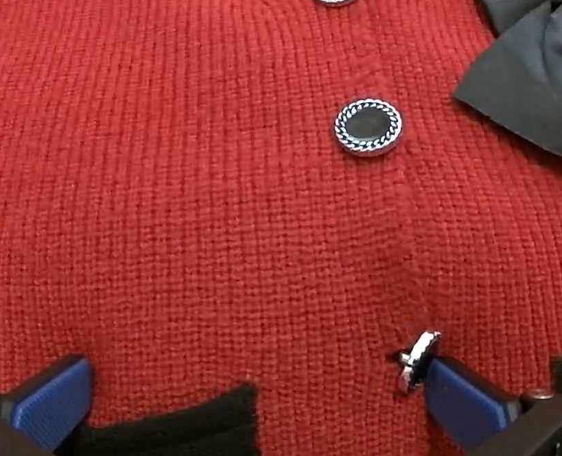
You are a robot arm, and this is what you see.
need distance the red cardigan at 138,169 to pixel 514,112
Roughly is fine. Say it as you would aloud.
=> One hundred twenty-nine millimetres
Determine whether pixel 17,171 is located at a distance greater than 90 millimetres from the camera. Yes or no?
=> Yes
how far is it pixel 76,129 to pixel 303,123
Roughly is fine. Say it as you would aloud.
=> Seventy-seven millimetres
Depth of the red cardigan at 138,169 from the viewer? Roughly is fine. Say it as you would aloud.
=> One hundred fifty-six millimetres
